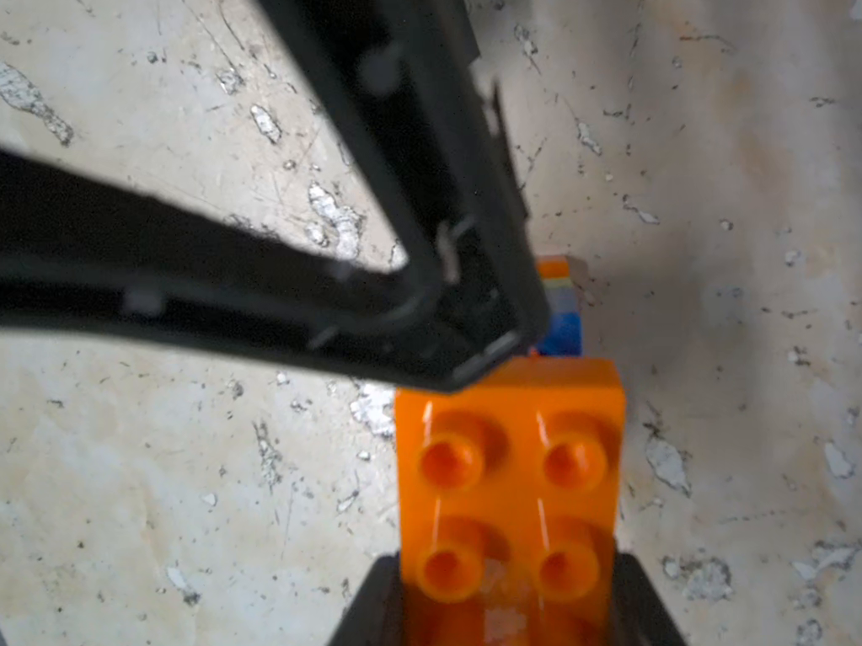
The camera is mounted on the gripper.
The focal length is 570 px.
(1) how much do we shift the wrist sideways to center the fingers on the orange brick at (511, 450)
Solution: right by 0.3 cm
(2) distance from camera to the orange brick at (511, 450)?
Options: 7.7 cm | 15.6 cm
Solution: 7.7 cm
